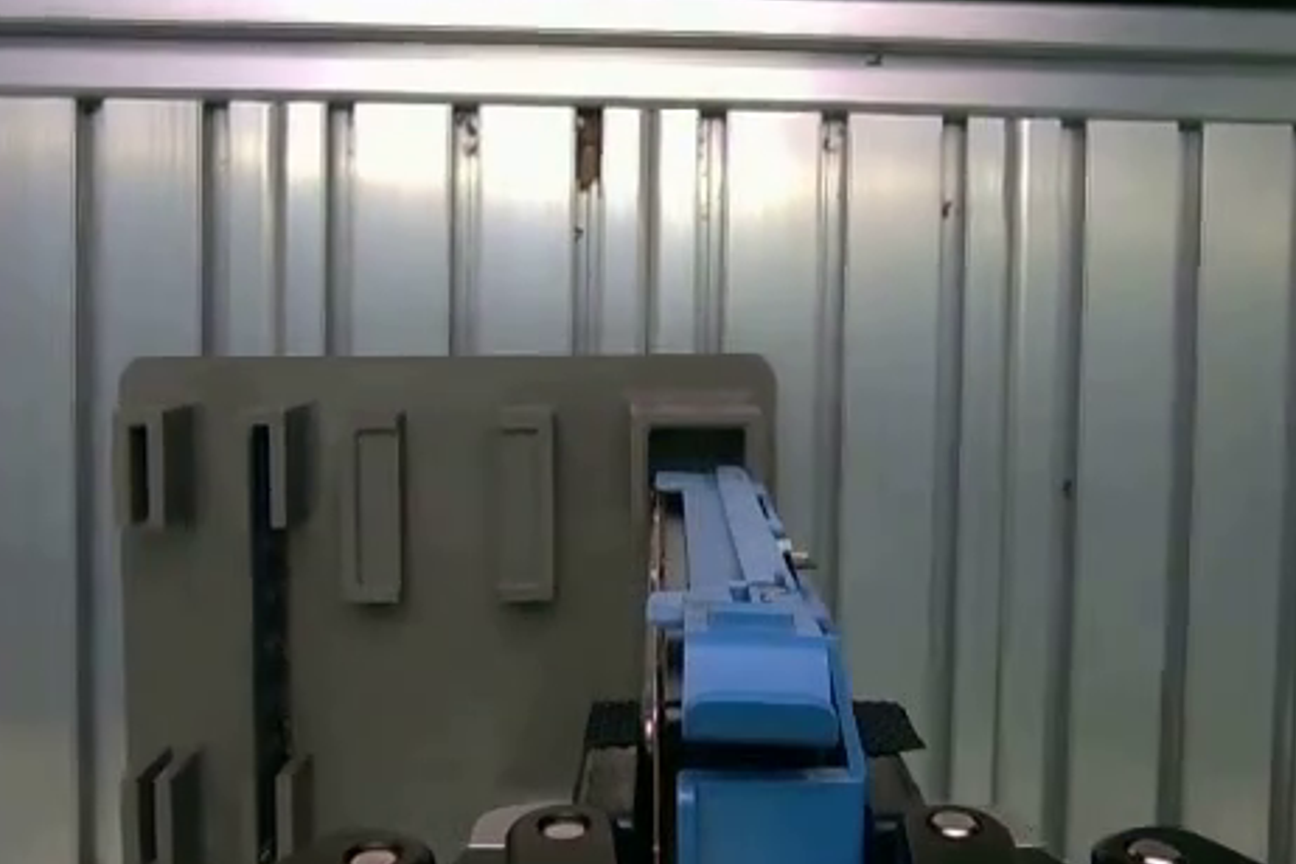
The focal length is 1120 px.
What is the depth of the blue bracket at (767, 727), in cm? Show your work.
Physical span ≈ 2.0 cm
Endpoints: (681, 735), (852, 720)
Span in the image = √((852 − 681)² + (735 − 720)²) = 172 px
Depth = focal length × physical span ÷ span in the image = 1120 × 2.0 ÷ 172 = 13.0 cm
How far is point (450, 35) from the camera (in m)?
0.358
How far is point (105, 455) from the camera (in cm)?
35.7
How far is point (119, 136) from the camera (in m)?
0.354
